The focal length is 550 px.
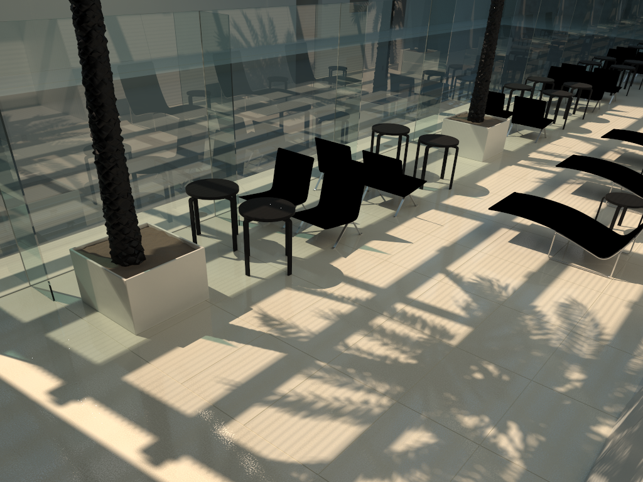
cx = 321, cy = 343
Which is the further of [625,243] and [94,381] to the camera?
[625,243]

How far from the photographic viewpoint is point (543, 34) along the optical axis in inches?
566

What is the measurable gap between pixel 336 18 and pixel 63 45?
4.59 meters

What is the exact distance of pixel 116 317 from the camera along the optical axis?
18.9 ft

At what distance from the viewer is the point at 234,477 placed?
4198mm

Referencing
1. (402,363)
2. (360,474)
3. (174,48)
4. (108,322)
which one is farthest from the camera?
(174,48)

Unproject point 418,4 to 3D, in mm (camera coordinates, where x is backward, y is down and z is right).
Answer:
(-10056, -6226, 1782)

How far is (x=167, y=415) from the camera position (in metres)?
4.73

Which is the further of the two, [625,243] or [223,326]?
[625,243]

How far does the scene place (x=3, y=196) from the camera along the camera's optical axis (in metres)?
5.72

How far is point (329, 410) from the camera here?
15.9ft

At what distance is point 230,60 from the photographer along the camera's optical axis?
6.69 meters

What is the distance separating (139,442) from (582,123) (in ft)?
45.6

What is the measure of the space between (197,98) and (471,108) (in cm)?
615

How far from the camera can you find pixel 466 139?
1087 cm

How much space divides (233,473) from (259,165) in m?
5.70

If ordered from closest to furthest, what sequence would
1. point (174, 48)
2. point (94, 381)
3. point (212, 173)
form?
point (94, 381)
point (174, 48)
point (212, 173)

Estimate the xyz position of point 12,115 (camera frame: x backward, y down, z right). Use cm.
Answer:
(-551, -229, -311)

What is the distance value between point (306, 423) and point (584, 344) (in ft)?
10.5

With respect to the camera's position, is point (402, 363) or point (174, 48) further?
point (174, 48)

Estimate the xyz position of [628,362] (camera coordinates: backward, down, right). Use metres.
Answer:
(-5.61, 0.20, 3.14)

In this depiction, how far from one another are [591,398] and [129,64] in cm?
609

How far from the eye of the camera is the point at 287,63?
8123mm
